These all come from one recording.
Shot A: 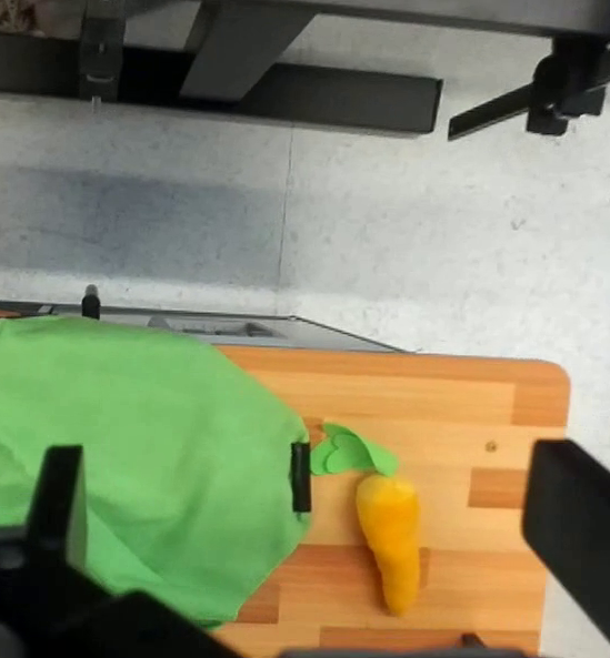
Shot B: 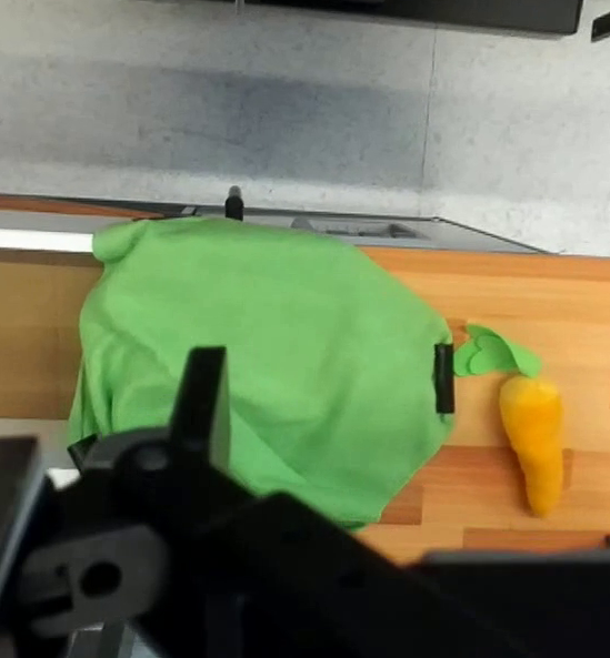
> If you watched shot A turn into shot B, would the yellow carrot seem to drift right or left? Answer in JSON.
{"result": "right"}
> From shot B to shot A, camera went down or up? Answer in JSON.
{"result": "up"}
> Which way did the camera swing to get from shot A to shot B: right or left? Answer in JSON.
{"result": "left"}
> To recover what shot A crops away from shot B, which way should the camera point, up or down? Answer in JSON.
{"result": "down"}
